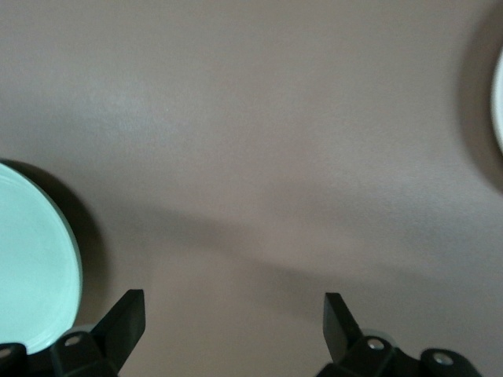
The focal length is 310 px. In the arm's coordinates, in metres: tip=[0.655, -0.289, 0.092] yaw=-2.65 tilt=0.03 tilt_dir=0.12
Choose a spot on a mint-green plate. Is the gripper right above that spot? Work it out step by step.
Mint-green plate: pixel (41, 270)
Where the gripper would land: (245, 255)
Gap right in the image: about -0.179 m
Gap up in the image: about -0.011 m
Image right, in the arm's axes = (cos(yaw), sin(yaw)) = (cos(-2.65), sin(-2.65)) = (-0.882, -0.472)
Image up, in the arm's axes = (-sin(yaw), cos(yaw)) = (0.472, -0.882)
Move = gap right * image right + gap up * image up = -0.179 * (-0.882, -0.472) + (-0.011) * (0.472, -0.882) = (0.153, 0.094) m
Goal = tip + move = (0.655, -0.289) + (0.153, 0.094) = (0.808, -0.195) m
Length of the move = sqrt(0.153^2 + 0.094^2) = 0.180 m
Lined up (within 0.02 m)? 0.180 >= 0.02, so no
